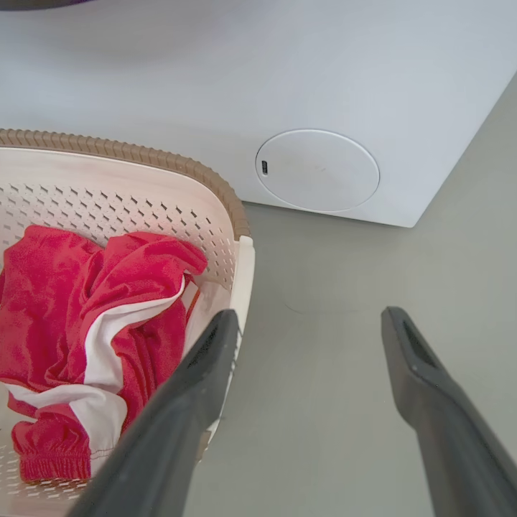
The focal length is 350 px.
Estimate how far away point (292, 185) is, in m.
0.34
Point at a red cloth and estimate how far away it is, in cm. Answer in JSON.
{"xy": [72, 299], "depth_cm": 28.9}
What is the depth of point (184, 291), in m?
0.27
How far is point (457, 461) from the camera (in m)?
0.06
